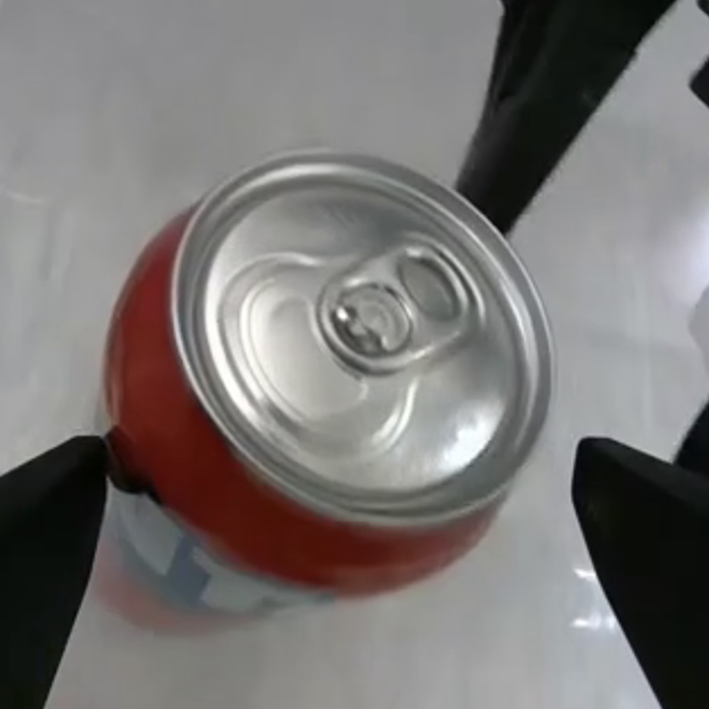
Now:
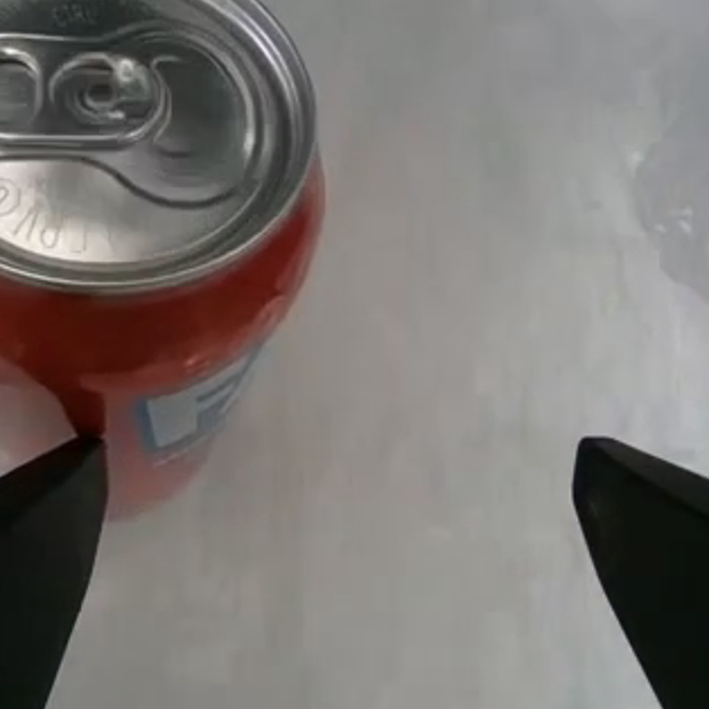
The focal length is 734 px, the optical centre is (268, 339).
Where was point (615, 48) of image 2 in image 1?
[698, 218]
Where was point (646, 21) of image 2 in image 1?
out of view
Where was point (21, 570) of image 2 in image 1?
on the gripper
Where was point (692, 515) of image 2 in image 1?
on the gripper
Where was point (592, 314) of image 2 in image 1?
hidden
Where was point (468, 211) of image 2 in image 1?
[568, 370]
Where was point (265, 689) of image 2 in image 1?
out of view
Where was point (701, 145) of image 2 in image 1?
out of view
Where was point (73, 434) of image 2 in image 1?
on the gripper
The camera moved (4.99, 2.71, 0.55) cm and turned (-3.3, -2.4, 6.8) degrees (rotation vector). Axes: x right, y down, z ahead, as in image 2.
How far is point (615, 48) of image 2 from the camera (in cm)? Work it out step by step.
Match in image 1: (698, 218)
Lens distortion: small
Corrected for the turn = (698, 218) rotated by (3.3, 2.4, -6.8) degrees = (726, 116)
Disparity in x = 726 − 615 = 111 px
Pixels from centre = 726 − 268 = 458 px
Depth = (focal length × move right − pixels from centre × move ahead) ÷ disparity = (734 × 4.99 − 458 × 0.55) ÷ 111 = (3662.66 − 251.9) ÷ 111 = 3410.76 ÷ 111 = 30.7 cm
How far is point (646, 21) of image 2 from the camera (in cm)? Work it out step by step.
Match in image 1: out of view, so can't triangulate
Depth by eye ≈ 31.5 cm
